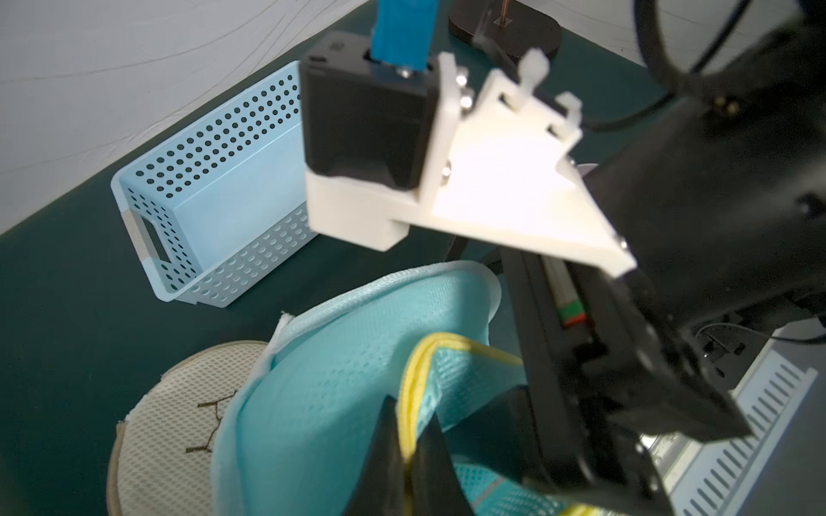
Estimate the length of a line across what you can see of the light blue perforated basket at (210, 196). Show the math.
Actual span ≈ 21.9 cm
Edge pixels: (191, 124), (280, 263)
Span in the image = sqrt((280 - 191)^2 + (263 - 124)^2) = 165 px
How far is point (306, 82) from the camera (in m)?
0.071
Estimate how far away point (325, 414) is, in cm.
9.8
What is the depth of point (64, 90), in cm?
42.4
